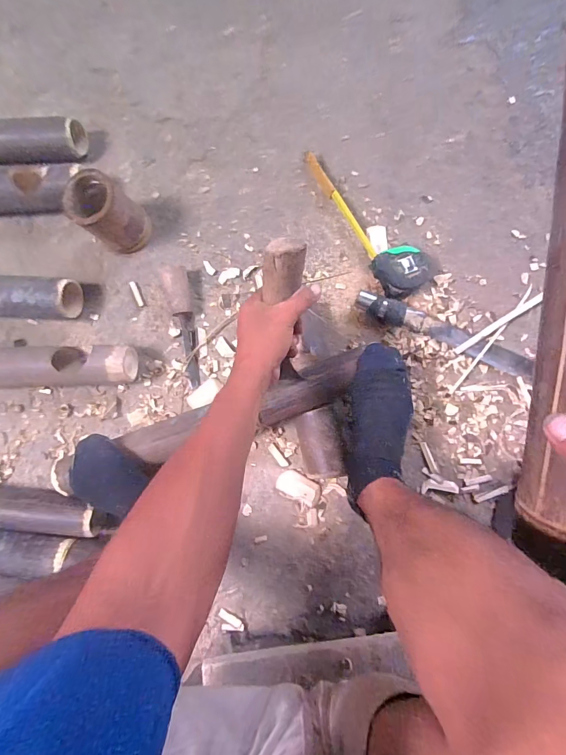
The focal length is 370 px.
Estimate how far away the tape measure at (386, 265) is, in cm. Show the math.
Edges: (310, 151), (403, 299)
Physical span: about 29.6 cm
Span in pixels = sqrt((403 - 310)^2 + (299 - 151)^2) = 175 px
Depth = focal length * physical span / span in pixels = 370 * 29.6 / 175 = 62.6 cm
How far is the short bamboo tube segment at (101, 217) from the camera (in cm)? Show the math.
Edges: (68, 182), (148, 242)
Physical span: about 16.4 cm
Span in pixels = sqrt((148 - 68)^2 + (242 - 182)^2) = 100 px
Depth = focal length * physical span / span in pixels = 370 * 16.4 / 100 = 60.7 cm
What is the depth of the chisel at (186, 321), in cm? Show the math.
Edges: (168, 266), (200, 383)
Physical span: about 20.3 cm
Span in pixels = sqrt((200 - 168)^2 + (383 - 266)^2) = 121 px
Depth = focal length * physical span / span in pixels = 370 * 20.3 / 121 = 62.1 cm
